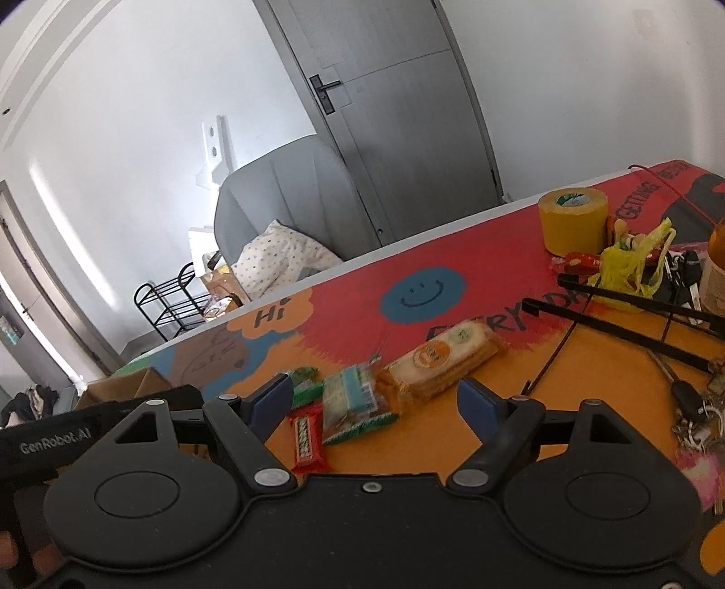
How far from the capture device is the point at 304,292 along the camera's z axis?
48.1 centimetres

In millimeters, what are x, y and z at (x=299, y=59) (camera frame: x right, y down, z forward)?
(-379, -1252, 1411)

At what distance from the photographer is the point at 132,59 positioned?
1247mm

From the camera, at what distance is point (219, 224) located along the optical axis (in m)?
0.96

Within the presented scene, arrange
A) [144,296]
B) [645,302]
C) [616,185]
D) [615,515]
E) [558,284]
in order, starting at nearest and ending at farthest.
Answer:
[615,515], [645,302], [558,284], [616,185], [144,296]

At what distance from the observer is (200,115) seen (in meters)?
1.53

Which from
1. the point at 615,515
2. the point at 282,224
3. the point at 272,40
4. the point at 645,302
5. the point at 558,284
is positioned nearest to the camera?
the point at 615,515

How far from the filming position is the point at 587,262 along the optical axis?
0.28 metres

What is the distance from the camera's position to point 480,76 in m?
1.32

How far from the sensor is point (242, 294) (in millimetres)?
1827

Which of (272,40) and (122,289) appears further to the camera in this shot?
(122,289)

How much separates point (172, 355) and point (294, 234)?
0.56 m

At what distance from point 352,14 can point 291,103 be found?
60.0cm

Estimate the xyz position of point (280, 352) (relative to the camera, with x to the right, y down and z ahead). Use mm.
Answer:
(-109, 63, 386)

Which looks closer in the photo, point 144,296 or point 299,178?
point 299,178

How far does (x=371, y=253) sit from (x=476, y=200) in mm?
1620

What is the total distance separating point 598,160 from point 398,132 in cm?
117.1

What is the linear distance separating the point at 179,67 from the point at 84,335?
2276 mm

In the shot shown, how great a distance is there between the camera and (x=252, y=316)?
486 mm

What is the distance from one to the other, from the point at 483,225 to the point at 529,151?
108.0 cm

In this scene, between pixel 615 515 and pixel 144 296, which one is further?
pixel 144 296

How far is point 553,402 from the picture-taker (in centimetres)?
20.8

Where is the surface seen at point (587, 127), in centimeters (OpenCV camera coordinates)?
(60.5, -48.3, 72.3)
